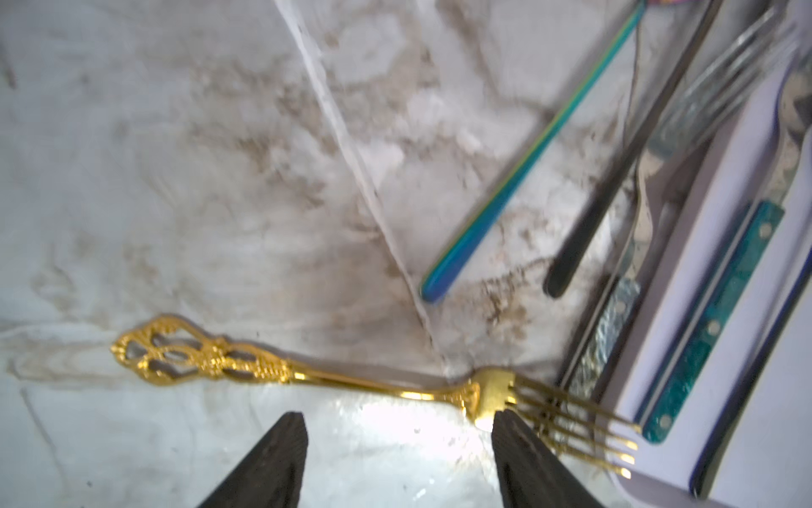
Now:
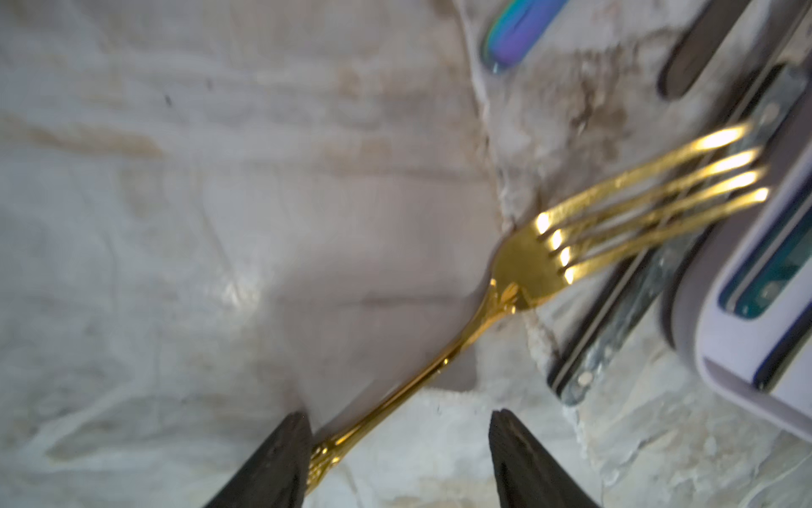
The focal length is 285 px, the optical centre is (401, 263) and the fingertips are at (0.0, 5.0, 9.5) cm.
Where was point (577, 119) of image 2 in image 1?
[490, 317]
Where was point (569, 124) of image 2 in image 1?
[486, 321]
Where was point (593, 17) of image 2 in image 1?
[490, 261]
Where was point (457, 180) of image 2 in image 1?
[413, 365]
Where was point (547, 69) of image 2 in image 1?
[464, 293]
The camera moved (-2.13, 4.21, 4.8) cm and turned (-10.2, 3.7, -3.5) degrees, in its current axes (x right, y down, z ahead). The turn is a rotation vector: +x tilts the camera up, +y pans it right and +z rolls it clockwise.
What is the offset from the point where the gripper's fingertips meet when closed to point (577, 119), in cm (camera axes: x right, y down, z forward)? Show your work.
Same point in image 1: (490, 317)
Lens distortion: small, but non-square pixels can throw off triangulation
Depth by eye ≈ 8.5 cm
Right of the camera ≈ 5.2 cm
Down from the camera ≈ -4.0 cm
From the fingertips = (right, down, depth) - fingertips = (5.2, -4.0, 8.5) - (0.0, 5.0, 9.5) = (5.2, -9.0, -1.0) cm
If I closed now, would that point be between the fingertips? no
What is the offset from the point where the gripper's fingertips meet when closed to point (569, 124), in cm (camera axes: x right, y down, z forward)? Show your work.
Same point in image 1: (486, 321)
Lens distortion: small, but non-square pixels can throw off triangulation
Depth by eye ≈ 8.5 cm
Right of the camera ≈ 5.0 cm
Down from the camera ≈ -3.9 cm
From the fingertips = (right, down, depth) - fingertips = (5.0, -3.9, 8.5) - (0.0, 5.0, 9.5) = (5.0, -8.9, -1.0) cm
If I closed now, would that point be between the fingertips? no
